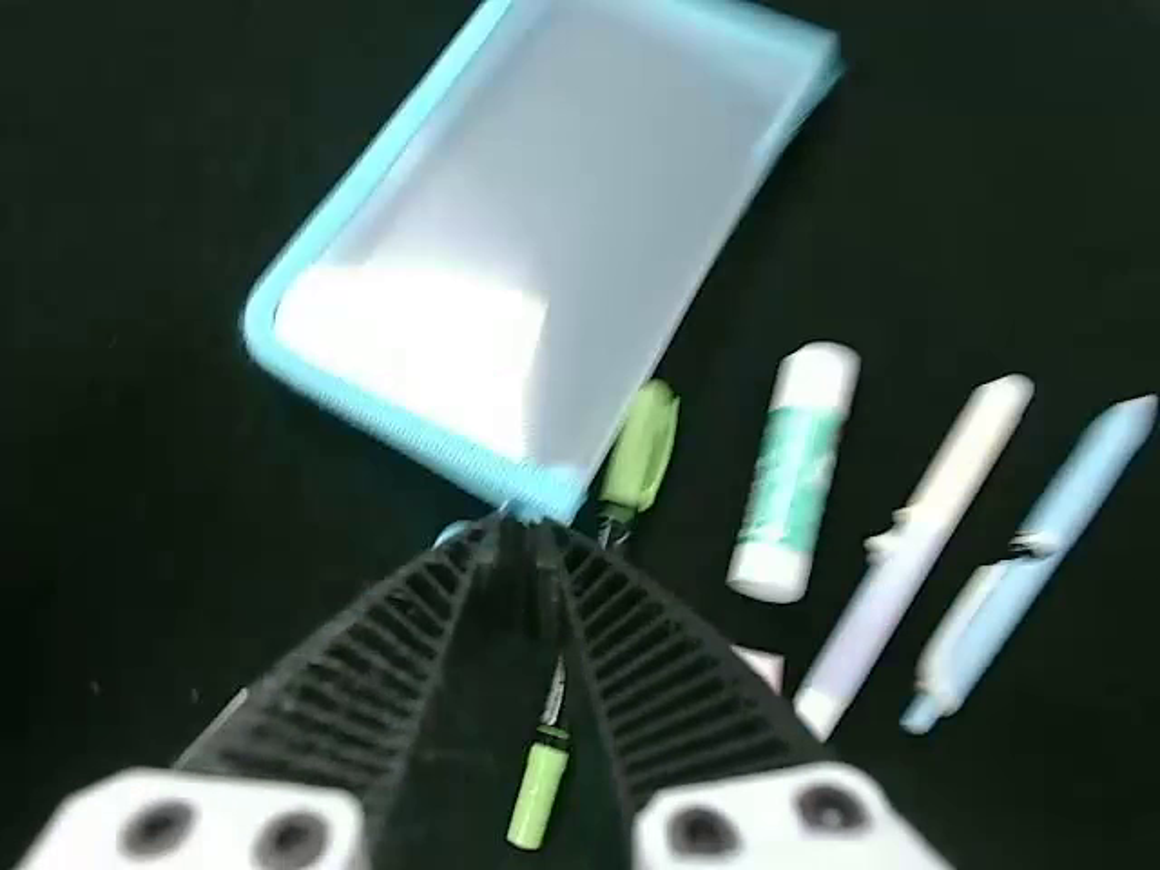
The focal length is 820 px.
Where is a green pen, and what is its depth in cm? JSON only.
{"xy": [642, 452], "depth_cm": 26.2}
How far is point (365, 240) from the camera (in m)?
0.288
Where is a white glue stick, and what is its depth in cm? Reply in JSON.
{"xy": [816, 376], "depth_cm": 26.9}
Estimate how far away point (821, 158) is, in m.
0.316
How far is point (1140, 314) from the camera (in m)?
0.304
